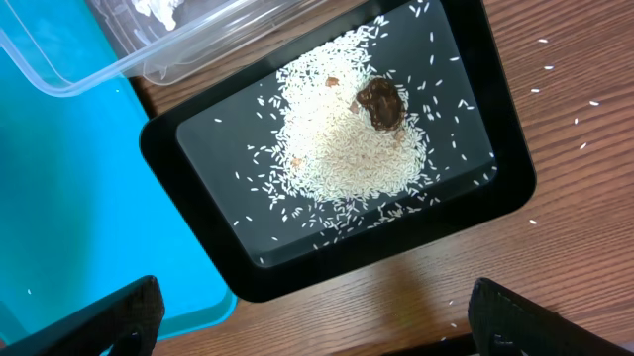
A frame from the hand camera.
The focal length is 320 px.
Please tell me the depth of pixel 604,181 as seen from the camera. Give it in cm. Somewhere near 27.4 centimetres.
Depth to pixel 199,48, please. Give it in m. I'd say 0.260 metres.
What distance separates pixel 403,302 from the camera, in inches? About 13.0 inches.
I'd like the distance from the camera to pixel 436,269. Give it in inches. Pixel 436,269 sits about 12.4 inches away.
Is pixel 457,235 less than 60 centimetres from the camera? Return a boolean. True
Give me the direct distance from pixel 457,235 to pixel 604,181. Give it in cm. Roughly 13.0 centimetres in a straight line.
